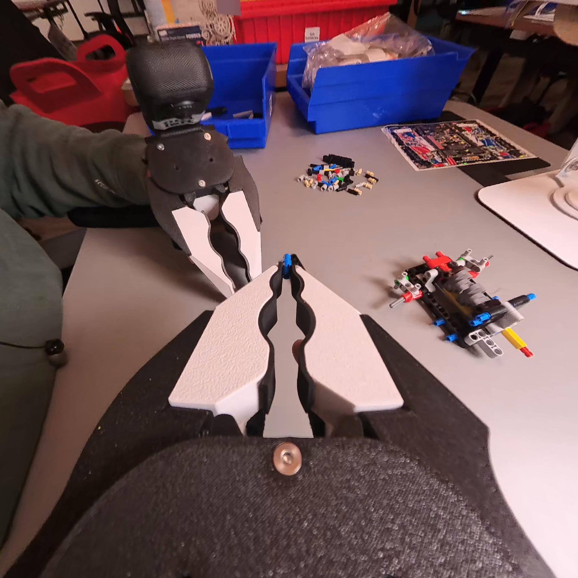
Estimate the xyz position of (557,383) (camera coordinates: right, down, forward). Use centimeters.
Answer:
(21.0, 7.4, 19.0)

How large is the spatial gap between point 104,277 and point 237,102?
0.56m

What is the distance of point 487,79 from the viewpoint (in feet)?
5.91

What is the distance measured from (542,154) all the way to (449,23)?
12.683ft

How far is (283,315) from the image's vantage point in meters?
0.24

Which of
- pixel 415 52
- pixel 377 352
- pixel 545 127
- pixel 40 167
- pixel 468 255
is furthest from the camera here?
pixel 545 127

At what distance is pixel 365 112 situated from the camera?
1.514 ft

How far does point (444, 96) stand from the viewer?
0.47 metres

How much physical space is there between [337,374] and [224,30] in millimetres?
815

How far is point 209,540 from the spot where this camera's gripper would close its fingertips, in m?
0.13

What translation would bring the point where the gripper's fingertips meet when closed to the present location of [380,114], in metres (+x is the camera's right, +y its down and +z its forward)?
(0.179, -0.325, 0.320)

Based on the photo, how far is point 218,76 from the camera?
0.57 metres

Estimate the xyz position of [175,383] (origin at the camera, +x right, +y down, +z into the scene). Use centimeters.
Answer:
(-3.2, 2.7, 6.8)

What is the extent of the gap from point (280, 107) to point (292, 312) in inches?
22.62

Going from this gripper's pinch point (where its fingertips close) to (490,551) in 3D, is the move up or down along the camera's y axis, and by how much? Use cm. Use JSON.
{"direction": "down", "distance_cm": 5.6}

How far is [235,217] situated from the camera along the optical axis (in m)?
0.22

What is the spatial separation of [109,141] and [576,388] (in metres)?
0.51

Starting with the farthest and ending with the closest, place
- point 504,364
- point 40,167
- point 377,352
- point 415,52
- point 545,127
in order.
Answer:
point 545,127 → point 415,52 → point 40,167 → point 504,364 → point 377,352

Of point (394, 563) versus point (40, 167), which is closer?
point (394, 563)

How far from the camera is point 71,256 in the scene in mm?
387

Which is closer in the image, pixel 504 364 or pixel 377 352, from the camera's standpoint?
pixel 377 352

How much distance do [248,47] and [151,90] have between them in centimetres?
58.8

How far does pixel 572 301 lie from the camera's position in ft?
0.76

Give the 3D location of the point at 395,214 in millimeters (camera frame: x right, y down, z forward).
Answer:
(142, -100, 323)

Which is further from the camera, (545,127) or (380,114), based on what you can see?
(545,127)

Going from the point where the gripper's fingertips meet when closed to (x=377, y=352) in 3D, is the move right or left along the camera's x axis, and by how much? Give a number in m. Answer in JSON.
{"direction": "right", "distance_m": 0.028}

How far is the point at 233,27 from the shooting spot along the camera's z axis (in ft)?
1.88
